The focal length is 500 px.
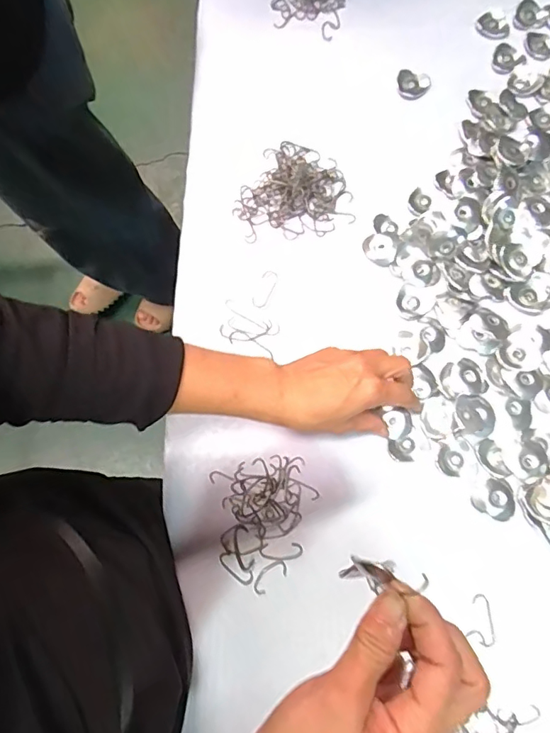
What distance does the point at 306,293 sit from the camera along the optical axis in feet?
1.603

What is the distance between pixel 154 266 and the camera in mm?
1001

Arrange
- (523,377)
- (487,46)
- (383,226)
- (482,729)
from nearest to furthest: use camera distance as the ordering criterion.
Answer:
1. (482,729)
2. (523,377)
3. (383,226)
4. (487,46)

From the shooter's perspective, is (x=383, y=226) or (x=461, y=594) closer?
(x=461, y=594)

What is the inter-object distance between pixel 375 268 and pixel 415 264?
0.039 m

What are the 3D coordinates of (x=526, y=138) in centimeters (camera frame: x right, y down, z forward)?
(26.3, -23.8, 52.0)

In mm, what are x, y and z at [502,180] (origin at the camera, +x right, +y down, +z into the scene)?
(226, -185, 496)

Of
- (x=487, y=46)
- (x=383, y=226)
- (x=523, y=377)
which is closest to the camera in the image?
(x=523, y=377)

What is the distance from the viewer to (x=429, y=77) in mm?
558

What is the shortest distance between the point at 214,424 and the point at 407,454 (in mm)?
174

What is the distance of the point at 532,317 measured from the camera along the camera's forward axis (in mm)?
473

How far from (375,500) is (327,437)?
0.068 meters

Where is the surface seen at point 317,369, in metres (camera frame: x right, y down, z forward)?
(0.033, 0.002, 0.383)

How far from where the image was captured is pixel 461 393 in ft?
1.474

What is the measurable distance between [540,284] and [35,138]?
24.45 inches

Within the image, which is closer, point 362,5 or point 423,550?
point 423,550

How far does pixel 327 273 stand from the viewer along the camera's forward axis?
49.3 cm

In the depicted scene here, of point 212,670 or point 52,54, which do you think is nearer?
point 212,670

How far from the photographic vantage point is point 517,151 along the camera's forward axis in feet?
1.670

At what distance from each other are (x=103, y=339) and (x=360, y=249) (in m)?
0.288

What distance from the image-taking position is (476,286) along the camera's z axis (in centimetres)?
48.3

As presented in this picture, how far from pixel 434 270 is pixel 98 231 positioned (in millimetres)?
632

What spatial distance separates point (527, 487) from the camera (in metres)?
0.431
